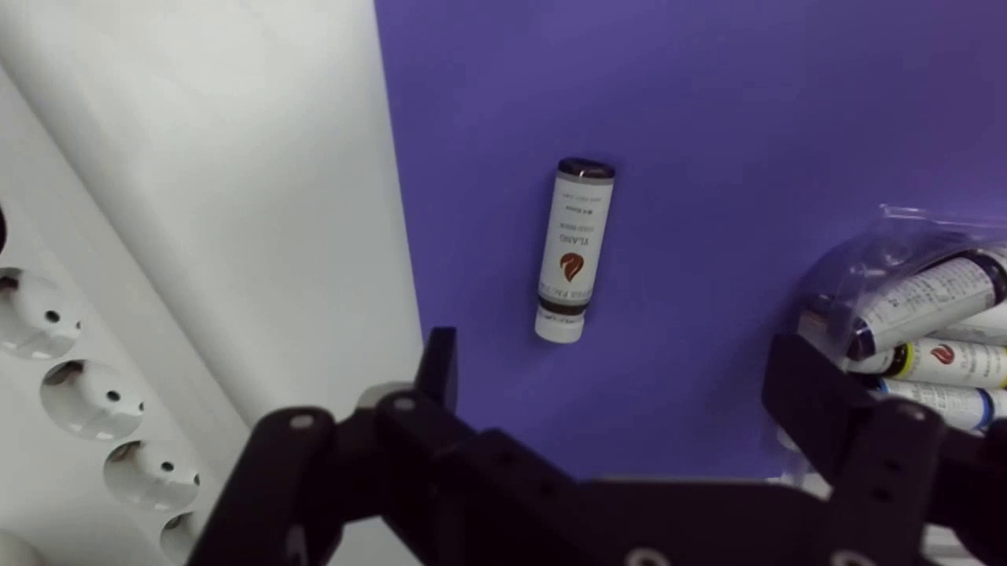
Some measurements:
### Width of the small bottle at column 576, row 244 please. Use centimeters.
2.4

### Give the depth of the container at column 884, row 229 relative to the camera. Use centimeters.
26.8

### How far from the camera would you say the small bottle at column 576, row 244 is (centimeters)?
24.0

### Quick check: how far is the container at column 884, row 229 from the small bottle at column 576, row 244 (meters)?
0.149

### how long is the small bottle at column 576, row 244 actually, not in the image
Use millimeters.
82

